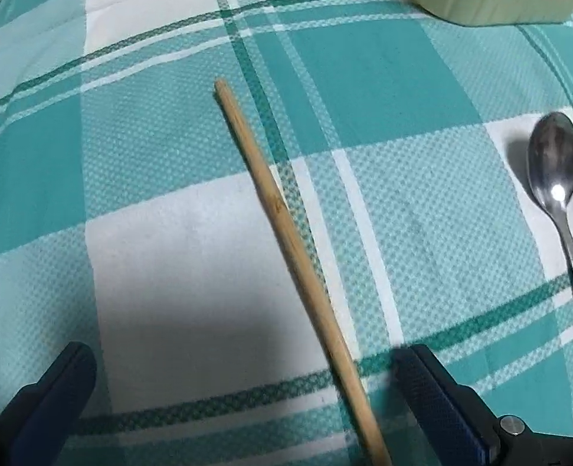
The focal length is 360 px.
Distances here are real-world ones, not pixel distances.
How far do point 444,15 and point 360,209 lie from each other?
0.433ft

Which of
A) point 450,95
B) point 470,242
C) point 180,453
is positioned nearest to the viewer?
point 180,453

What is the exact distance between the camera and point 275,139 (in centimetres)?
14.0

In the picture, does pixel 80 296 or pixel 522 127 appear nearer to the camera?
pixel 80 296

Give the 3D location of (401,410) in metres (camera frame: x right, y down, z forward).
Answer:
(0.041, 0.060, 0.110)

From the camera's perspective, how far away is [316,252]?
0.416ft

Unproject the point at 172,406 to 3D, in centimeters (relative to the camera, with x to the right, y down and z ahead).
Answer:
(-3.8, 5.9, 10.9)

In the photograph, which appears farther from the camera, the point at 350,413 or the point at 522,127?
the point at 522,127

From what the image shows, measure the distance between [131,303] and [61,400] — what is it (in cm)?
4.8

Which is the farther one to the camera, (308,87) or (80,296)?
(308,87)

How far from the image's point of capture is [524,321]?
119 mm

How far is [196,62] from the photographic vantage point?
0.153 m

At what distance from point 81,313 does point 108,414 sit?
3.9 cm

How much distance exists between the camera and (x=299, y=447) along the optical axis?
10.6 cm

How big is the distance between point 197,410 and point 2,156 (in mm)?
152

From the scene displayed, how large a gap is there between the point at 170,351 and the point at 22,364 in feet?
0.217

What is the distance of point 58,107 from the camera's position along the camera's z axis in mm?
146

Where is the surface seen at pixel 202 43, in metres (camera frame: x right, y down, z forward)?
(-0.038, -0.092, 0.156)

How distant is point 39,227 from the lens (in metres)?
0.128

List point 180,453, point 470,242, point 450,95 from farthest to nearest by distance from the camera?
1. point 450,95
2. point 470,242
3. point 180,453

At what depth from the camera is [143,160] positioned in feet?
0.449

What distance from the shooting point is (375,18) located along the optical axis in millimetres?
164

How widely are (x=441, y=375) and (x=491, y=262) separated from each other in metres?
0.058
